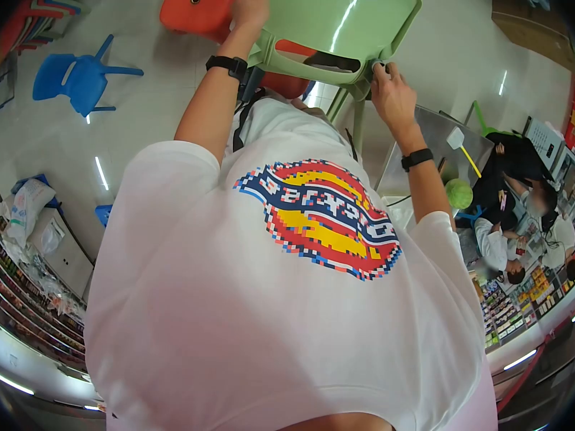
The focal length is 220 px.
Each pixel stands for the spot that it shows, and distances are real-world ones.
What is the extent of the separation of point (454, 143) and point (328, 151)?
1.01m

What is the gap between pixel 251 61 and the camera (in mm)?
395

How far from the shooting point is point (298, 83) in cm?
65.8

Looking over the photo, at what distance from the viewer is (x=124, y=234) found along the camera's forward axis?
174 mm

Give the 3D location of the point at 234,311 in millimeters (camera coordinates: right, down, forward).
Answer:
(-39, 71, 147)

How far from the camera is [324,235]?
0.716 feet

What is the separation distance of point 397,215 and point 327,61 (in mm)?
937

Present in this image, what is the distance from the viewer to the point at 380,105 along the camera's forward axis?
0.39 meters

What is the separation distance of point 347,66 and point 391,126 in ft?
0.69

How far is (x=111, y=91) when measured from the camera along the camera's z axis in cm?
99.4

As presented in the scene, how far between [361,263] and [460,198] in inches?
44.13

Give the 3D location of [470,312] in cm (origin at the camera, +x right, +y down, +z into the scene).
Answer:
(23.2, 12.3, 18.6)

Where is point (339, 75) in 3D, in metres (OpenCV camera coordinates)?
(0.112, -0.298, 0.393)

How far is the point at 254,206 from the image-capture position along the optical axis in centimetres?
22.0

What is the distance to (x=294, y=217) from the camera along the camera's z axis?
0.760 feet

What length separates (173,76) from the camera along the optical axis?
0.98 metres

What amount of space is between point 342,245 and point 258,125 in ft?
1.04

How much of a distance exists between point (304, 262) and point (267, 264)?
3.3cm
